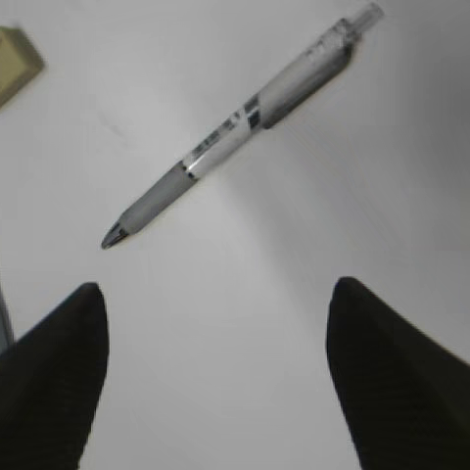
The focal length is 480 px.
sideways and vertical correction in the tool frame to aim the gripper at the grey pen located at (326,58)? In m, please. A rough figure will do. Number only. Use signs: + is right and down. 0.04, -0.05
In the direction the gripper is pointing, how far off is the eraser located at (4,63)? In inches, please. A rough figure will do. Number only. 4
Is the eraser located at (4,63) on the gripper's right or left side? left
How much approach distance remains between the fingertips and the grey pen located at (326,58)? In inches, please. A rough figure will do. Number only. 4
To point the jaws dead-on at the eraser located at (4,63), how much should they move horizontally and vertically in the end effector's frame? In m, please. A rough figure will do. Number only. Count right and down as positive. -0.09, -0.05
